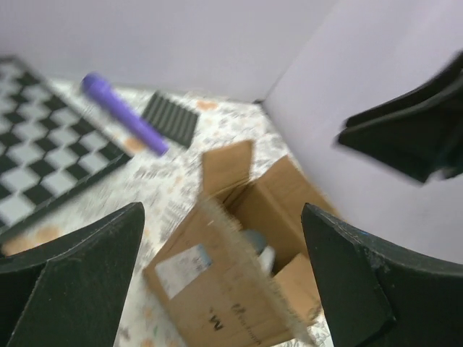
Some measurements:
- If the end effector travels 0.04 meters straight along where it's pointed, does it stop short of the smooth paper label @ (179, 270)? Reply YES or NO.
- YES
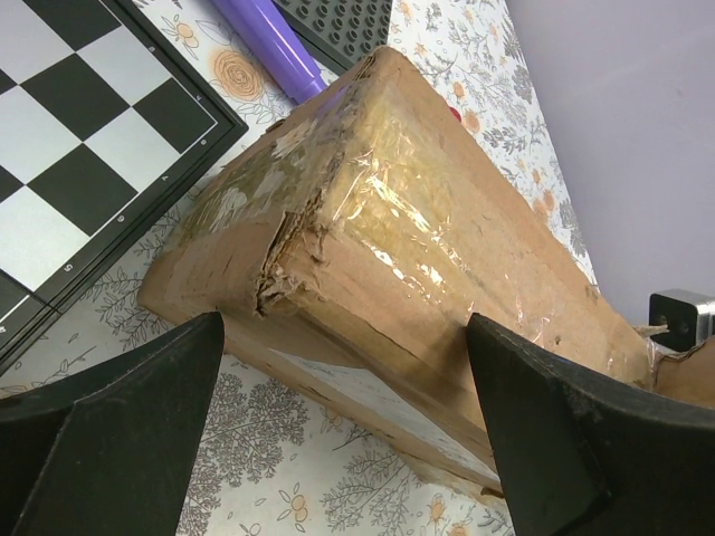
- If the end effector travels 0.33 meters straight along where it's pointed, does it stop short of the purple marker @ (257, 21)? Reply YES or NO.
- NO
